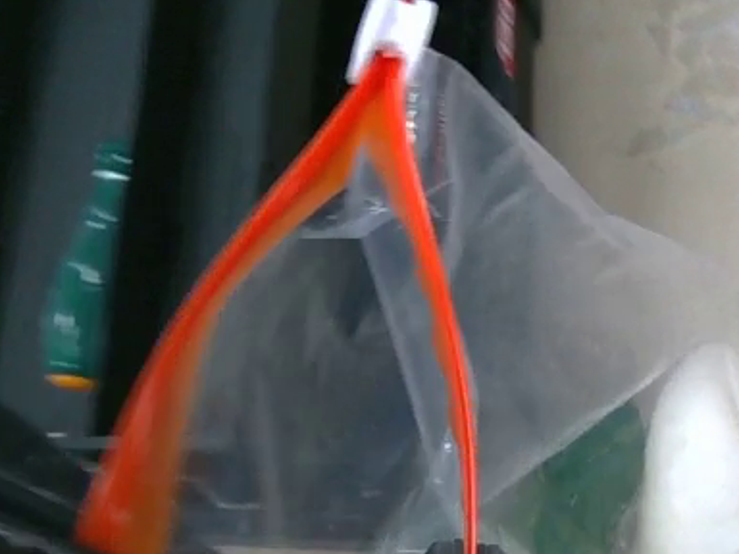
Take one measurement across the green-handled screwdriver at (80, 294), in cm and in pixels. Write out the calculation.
True size ≈ 8.6 cm
Edge pixels: (66, 390), (102, 146)
Apparent size = √((102 - 66)² + (390 - 146)²) = 247 px
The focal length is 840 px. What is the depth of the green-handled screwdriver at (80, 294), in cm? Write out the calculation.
Distance from the camera = focal length · true size / apparent size = 840 · 8.6 / 247 = 29.2 cm
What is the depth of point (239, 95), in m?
0.298
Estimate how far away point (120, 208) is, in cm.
28.0
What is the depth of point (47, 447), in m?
0.117
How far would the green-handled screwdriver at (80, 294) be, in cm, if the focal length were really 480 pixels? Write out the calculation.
Distance from the camera = focal length · true size / apparent size = 480 · 8.6 / 247 = 16.7 cm
